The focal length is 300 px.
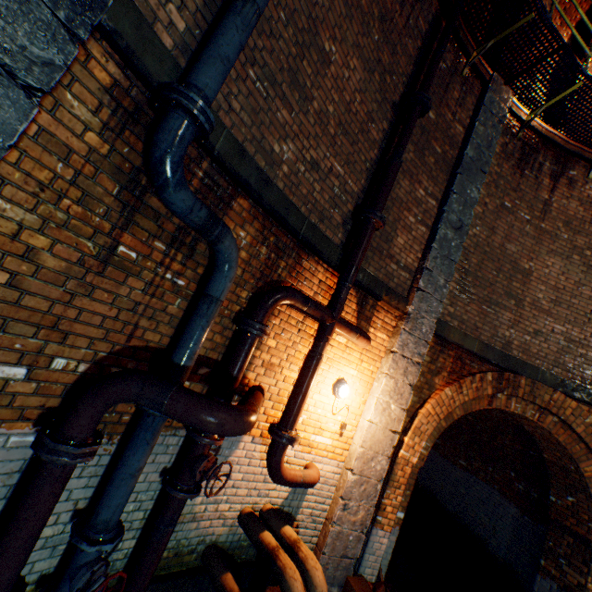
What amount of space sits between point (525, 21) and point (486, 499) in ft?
35.5

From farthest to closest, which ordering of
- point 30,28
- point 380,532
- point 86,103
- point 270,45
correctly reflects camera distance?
point 380,532 → point 270,45 → point 86,103 → point 30,28

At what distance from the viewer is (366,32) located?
396cm

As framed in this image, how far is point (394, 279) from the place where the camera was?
4957mm

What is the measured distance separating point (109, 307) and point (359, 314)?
11.0 ft

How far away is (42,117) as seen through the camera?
169 cm

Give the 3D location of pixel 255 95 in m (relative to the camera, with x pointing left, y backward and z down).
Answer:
(0.39, -2.89, -1.96)

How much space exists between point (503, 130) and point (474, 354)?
4.65 metres

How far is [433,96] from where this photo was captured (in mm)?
5191

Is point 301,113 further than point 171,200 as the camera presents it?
Yes

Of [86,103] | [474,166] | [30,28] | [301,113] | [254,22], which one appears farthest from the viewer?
[474,166]

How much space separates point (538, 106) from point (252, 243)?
6.90 m

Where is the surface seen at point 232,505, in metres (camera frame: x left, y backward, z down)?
(0.78, -3.63, 2.57)

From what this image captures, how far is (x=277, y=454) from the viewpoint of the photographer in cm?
345

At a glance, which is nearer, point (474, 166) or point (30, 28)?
point (30, 28)

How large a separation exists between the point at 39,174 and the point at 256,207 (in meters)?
1.83

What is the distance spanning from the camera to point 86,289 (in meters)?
2.12

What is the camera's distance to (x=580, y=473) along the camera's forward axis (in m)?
5.36

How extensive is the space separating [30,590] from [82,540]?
707mm

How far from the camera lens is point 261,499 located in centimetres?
388

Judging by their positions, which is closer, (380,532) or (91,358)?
(91,358)

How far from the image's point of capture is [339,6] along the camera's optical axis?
3502 mm

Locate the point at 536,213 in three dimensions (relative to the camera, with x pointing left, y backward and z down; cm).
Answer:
(-502, -616, -172)
